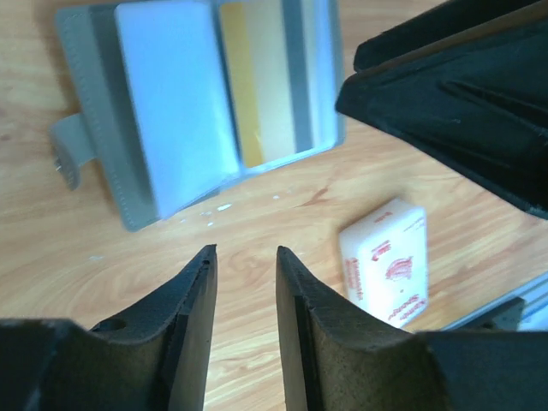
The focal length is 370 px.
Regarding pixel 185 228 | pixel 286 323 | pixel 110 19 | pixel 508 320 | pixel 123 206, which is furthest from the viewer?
pixel 508 320

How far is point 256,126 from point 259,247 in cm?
8.8

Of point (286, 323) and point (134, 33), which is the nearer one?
point (286, 323)

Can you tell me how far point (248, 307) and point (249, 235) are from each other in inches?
2.27

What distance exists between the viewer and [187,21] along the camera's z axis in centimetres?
17.4

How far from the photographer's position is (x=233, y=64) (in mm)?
190

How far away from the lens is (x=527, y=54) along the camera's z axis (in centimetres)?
11.1

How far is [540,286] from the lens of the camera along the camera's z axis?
56.2 cm

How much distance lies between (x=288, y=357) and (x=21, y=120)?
15.3 cm

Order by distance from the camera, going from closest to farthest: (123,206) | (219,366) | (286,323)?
(286,323) → (123,206) → (219,366)

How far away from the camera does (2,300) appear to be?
176 mm

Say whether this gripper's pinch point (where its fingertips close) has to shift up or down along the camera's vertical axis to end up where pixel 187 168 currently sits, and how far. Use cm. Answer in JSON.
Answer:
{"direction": "up", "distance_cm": 3.8}

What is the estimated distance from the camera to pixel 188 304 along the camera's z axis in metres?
0.085

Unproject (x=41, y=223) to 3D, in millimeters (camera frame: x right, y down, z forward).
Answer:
(-116, 9, 175)

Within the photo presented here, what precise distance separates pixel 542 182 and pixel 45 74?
19.9 cm

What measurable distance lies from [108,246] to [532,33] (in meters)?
0.199

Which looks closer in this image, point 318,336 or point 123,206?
point 318,336

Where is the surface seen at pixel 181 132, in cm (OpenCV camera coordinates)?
(-4.6, -3.7, 18.3)

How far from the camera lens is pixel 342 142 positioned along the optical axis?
10.07 inches

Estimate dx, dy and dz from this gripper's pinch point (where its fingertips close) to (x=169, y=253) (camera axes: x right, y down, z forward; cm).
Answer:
(-5.1, 1.0, 7.1)

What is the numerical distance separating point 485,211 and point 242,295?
29.2 centimetres

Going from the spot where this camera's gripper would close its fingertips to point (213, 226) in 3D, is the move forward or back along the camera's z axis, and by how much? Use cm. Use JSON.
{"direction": "forward", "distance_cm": 8.2}

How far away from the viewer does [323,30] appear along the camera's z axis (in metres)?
0.211

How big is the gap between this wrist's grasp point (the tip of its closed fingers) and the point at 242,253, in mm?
103

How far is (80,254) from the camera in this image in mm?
191

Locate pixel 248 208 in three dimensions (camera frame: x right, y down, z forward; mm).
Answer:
(-17, 2, 241)
